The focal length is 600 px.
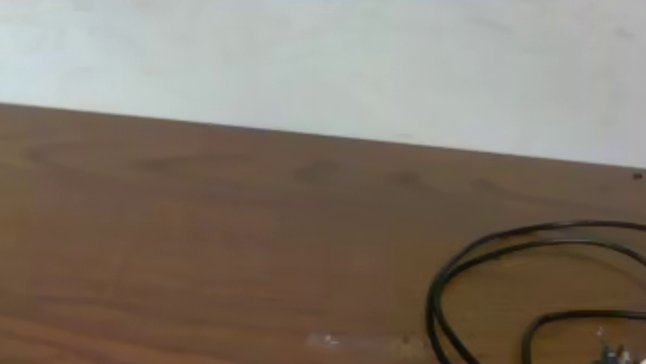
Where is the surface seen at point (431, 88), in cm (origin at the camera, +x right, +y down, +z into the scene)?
(10.2, -8.9, 59.4)

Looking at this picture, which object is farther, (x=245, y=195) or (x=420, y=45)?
(x=420, y=45)

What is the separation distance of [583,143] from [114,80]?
0.468 meters

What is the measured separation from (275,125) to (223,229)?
0.193 metres

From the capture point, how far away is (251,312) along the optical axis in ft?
1.194

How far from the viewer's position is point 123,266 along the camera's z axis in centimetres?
38.8

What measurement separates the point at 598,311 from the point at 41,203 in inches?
15.88

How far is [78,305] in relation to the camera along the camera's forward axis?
13.72 inches

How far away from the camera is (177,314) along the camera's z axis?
35.3cm

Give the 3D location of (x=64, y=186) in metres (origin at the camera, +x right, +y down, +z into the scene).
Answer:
(-0.209, 0.003, 0.469)

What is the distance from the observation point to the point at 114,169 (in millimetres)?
503

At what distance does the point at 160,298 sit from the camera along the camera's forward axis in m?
0.365

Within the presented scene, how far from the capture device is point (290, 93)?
0.597 m

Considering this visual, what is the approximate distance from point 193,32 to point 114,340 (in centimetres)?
33.4

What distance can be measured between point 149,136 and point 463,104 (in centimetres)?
30.4

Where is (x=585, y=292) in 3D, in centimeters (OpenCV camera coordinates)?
(17.8, 7.6, 42.6)

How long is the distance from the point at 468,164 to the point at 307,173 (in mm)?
163

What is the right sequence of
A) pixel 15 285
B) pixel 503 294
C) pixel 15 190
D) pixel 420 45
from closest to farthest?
pixel 15 285, pixel 503 294, pixel 15 190, pixel 420 45

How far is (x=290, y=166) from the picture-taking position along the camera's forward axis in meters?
0.547

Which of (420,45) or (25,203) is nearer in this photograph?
(25,203)

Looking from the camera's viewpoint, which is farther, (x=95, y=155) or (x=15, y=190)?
(x=95, y=155)

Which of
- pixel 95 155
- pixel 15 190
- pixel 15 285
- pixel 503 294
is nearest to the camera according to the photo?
pixel 15 285

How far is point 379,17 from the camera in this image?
22.17 inches
